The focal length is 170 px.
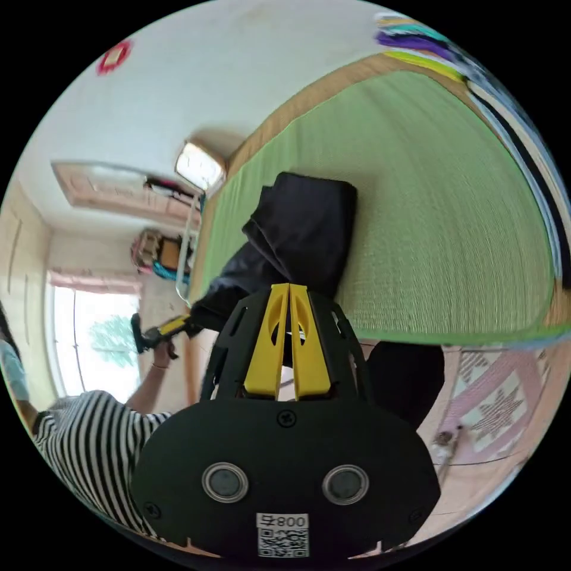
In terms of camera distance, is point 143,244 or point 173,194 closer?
point 173,194

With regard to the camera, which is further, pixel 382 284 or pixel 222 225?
pixel 222 225

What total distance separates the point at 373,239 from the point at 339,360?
23.7 centimetres

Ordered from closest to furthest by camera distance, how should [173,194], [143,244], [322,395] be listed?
[322,395]
[173,194]
[143,244]

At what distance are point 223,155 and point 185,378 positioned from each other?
12.336 ft

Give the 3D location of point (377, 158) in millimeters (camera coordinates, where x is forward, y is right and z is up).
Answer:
(233, 176, 256)

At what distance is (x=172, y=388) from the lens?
258.5cm

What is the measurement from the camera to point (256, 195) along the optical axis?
0.527 m

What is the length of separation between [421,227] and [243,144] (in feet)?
3.349

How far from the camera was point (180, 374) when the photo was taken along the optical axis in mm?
2762

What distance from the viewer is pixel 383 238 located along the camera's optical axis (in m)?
0.229

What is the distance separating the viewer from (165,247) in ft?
6.966

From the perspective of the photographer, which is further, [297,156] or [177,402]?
[177,402]

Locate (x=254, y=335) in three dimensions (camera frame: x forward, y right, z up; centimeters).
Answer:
(7.9, -1.6, -2.2)

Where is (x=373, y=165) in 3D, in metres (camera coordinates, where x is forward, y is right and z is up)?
(0.240, 0.167, 0.240)

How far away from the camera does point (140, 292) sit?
96.11 inches

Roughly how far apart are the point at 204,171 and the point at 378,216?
3.676 feet

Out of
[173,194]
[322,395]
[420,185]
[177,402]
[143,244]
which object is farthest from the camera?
[177,402]

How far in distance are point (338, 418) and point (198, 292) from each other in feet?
3.061

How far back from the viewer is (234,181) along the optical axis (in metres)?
0.708

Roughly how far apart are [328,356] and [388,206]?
272 mm

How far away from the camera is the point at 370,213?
0.246 metres

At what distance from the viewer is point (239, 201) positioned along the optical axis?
0.628 m
